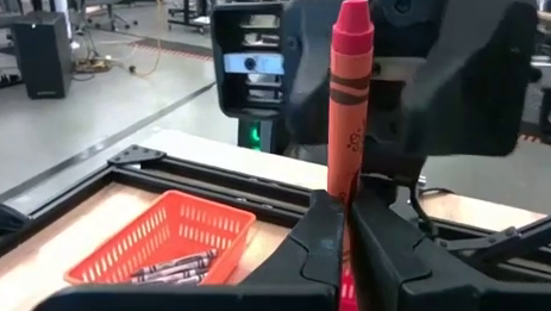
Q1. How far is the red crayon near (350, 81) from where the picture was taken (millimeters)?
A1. 82 mm

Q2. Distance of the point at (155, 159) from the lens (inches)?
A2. 23.5 in

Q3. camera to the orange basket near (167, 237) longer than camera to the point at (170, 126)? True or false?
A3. False

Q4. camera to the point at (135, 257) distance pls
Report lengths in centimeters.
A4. 41.6 cm

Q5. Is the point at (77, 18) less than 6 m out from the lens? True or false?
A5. True

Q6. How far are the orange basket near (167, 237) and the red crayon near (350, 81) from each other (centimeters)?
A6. 41.8 cm

